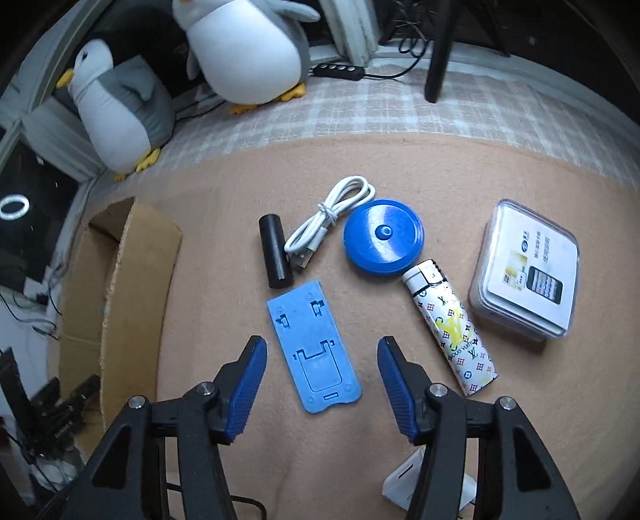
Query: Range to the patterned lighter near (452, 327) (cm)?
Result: Estimated at 12.2cm.
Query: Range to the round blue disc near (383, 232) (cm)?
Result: Estimated at 14.6cm.
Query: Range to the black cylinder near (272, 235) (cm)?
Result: Estimated at 16.7cm.
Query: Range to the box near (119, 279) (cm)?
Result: Estimated at 13.9cm.
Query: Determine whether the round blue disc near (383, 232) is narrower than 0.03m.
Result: No.
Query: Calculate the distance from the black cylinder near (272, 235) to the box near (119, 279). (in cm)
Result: Just about 12.5cm.
